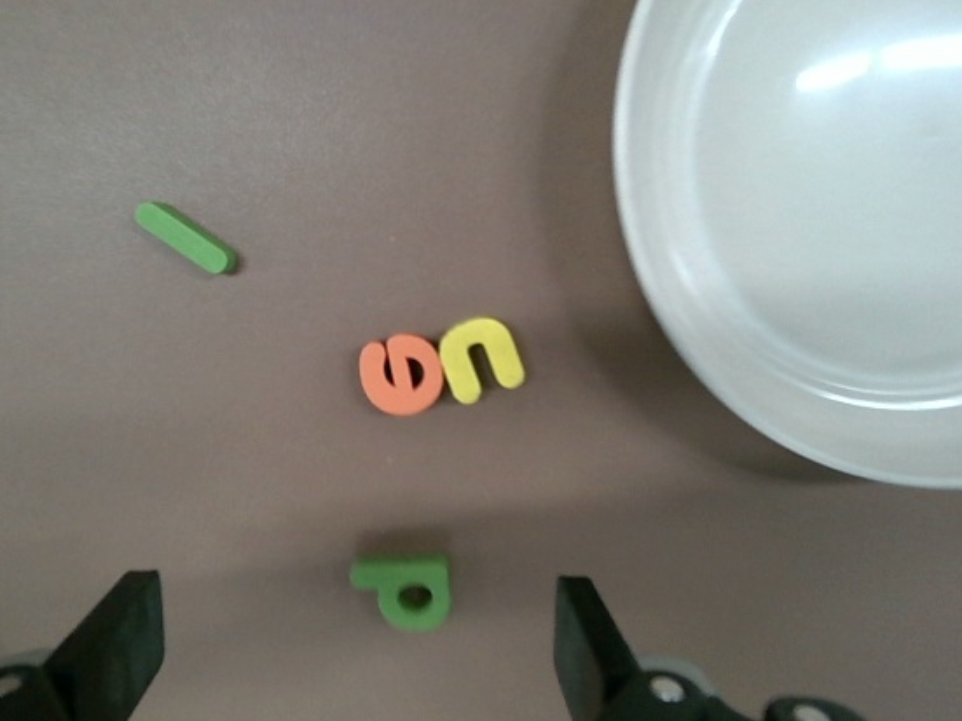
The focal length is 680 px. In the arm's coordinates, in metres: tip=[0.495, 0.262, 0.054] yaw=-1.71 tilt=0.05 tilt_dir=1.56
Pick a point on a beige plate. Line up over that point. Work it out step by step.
Beige plate: at (823, 412)
Going straight down, the gripper lands at: (384, 503)
Error right in the image ≈ 0.132 m
Error up in the image ≈ 0.034 m
Image right, in the arm's axes = (cos(yaw), sin(yaw)) = (cos(-1.71), sin(-1.71)) = (-0.139, -0.990)
Image up, in the arm's axes = (-sin(yaw), cos(yaw)) = (0.990, -0.139)
Move = error right · image right + error up · image up = 0.132 · (-0.139, -0.990) + 0.034 · (0.990, -0.139) = (0.015, -0.135) m
Target = tip + move = (0.495, 0.262) + (0.015, -0.135) = (0.510, 0.127) m
Length of the move = √(0.015² + (-0.135)²) = 0.136 m
Already lined up (within 0.02 m)? 0.136 ≥ 0.02, so no
